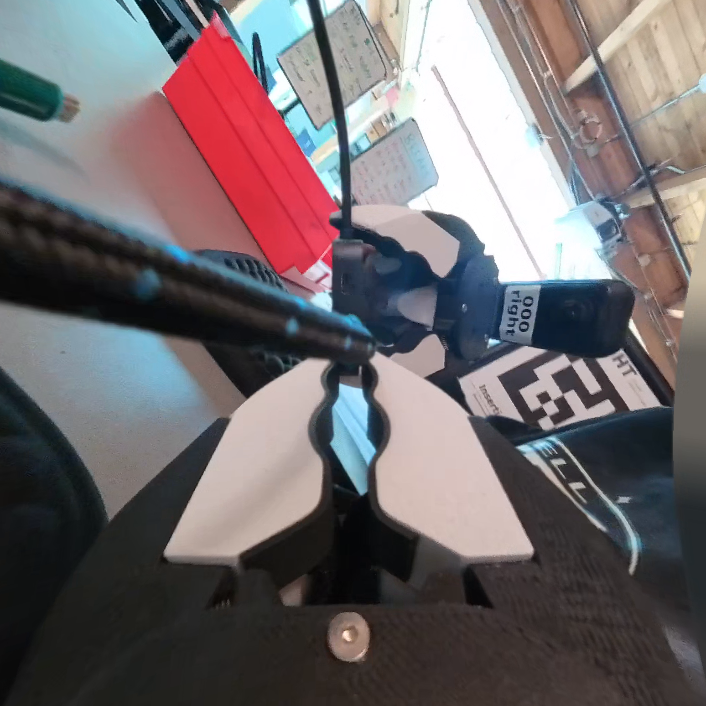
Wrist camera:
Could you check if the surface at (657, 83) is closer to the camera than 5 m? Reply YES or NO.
YES
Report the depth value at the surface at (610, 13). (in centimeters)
Along the camera's viewing axis, the surface at (610, 13) is 323.0 cm out.
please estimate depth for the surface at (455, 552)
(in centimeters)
The distance between the lens and the surface at (455, 552) is 6.1 cm.
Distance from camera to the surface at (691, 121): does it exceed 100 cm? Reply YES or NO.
YES
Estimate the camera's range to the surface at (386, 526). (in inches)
The z-distance from the camera to the surface at (386, 526) is 2.6 in.
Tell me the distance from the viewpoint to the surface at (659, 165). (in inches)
The surface at (659, 165) is at a depth of 136.0 in.
